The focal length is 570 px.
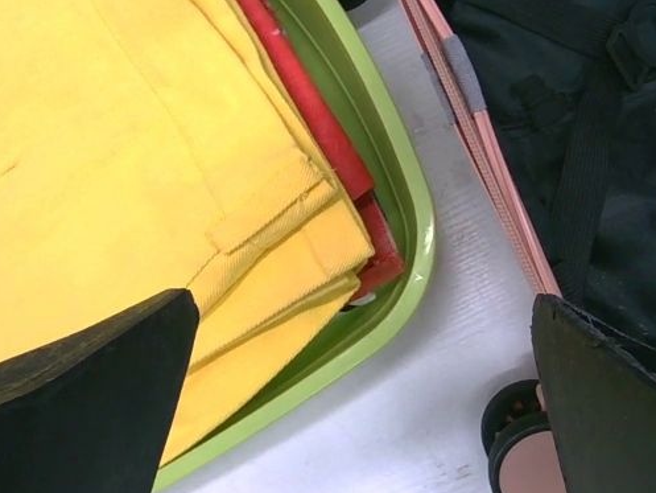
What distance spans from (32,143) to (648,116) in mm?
313

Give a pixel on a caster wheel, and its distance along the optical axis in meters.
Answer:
[524, 476], 0.249 meters

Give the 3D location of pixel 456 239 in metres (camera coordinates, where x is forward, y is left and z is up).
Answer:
(0.319, -0.073, 0.004)

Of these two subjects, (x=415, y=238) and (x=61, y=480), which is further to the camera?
(x=415, y=238)

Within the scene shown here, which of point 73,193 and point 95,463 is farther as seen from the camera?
point 73,193

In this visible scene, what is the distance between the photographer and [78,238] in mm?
278

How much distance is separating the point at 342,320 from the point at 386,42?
168 mm

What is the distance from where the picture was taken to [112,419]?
110 millimetres

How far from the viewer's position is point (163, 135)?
0.274 metres

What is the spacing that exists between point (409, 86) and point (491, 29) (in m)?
0.057

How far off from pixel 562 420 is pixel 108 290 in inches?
8.40

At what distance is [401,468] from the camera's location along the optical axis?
0.315 metres

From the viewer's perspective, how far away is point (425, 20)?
219mm

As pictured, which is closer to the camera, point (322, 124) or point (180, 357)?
point (180, 357)

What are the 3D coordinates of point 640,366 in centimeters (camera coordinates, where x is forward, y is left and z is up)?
(8.9, -5.1, -2.0)

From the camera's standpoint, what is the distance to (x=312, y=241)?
0.252 metres

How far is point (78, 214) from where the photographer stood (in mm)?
280

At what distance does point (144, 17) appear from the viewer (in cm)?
27.5
